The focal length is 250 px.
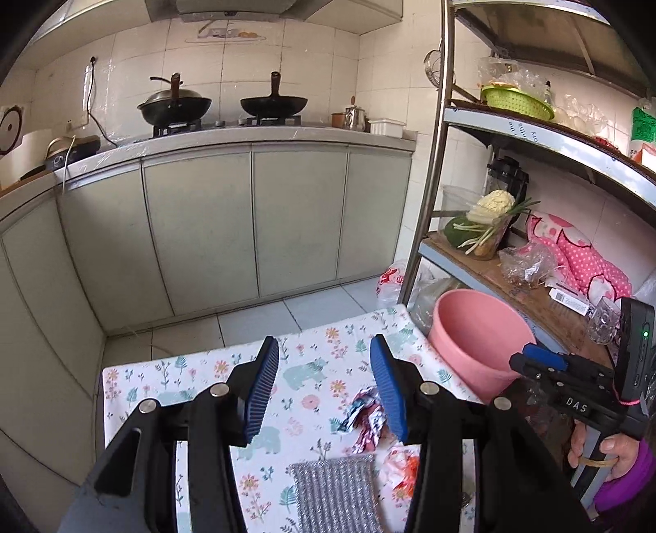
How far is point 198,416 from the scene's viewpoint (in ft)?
0.203

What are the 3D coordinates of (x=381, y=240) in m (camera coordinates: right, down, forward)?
(0.282, -0.202, 1.277)

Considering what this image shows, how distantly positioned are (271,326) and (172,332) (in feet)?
1.485

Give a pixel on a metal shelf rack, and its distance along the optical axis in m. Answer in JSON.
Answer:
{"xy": [435, 164], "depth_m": 0.581}

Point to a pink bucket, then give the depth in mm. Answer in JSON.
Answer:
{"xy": [480, 340], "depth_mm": 484}

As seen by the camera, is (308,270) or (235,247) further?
(308,270)

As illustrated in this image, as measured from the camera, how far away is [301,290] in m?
1.216

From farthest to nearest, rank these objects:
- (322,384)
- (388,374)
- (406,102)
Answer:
(406,102) → (322,384) → (388,374)

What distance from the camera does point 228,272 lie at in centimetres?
97.4

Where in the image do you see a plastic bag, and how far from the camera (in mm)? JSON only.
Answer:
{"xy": [529, 263], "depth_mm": 445}

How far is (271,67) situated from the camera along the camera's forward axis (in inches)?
39.93

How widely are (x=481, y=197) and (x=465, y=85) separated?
1.933ft

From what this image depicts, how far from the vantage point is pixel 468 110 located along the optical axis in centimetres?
43.2

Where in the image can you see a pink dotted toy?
[582,254]

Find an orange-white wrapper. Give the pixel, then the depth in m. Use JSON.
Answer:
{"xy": [404, 472], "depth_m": 0.190}

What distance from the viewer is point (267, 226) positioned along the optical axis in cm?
95.5

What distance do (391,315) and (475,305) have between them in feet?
0.680

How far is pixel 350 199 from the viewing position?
106.3 cm

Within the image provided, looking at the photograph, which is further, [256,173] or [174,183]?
[256,173]

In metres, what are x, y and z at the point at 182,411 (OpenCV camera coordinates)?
(-0.050, 0.046, 0.069)

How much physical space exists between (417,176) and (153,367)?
124.3 cm

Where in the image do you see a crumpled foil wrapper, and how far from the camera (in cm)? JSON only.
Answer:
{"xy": [365, 414], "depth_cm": 24.8}

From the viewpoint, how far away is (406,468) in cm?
19.3
